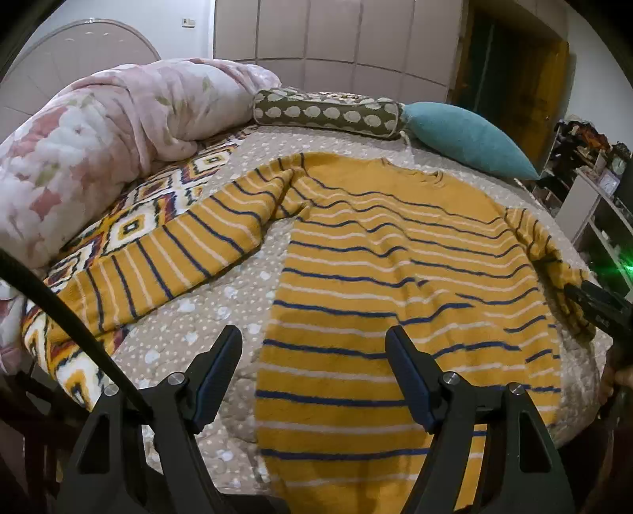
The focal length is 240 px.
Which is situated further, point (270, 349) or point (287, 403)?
point (270, 349)

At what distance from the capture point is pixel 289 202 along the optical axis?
1.035 feet

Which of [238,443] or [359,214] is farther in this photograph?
[359,214]

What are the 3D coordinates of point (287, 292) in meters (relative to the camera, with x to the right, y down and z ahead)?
(-0.025, 0.025, 0.221)

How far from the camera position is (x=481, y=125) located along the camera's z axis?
1.554ft

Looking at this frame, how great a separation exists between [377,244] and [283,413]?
8.00 inches

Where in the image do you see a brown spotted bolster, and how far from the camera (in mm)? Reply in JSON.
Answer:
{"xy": [328, 112], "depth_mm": 540}

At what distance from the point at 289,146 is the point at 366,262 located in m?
0.372

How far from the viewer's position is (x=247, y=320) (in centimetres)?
20.0

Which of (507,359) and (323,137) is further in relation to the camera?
(323,137)

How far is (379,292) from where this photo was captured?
228 millimetres

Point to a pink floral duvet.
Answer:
(91,150)

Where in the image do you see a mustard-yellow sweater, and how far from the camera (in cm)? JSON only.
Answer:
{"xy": [388, 284], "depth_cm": 23.5}

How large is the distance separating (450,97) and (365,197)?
2.293 metres

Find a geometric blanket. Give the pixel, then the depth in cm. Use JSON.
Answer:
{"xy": [146, 213], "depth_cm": 30.4}

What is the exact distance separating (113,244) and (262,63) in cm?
215.7

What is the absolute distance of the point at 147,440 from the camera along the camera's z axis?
11.5 centimetres

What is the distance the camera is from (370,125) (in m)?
0.538

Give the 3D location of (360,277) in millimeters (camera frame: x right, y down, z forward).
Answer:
(45, 12, 239)

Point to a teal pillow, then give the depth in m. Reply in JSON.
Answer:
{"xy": [467, 138], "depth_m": 0.476}

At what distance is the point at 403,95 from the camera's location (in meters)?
1.639

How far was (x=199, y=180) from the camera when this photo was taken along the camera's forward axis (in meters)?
0.376
